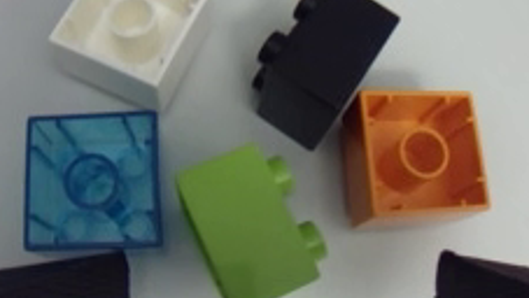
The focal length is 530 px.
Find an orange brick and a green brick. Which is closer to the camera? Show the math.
Orange brick: pixel (420, 152), depth: about 13.5 cm
Green brick: pixel (252, 229), depth: about 10.6 cm
Compare the depths: 10.6 < 13.5
Closer to the camera: green brick
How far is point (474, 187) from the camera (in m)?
0.13
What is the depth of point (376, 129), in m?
0.14
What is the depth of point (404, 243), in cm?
14.1
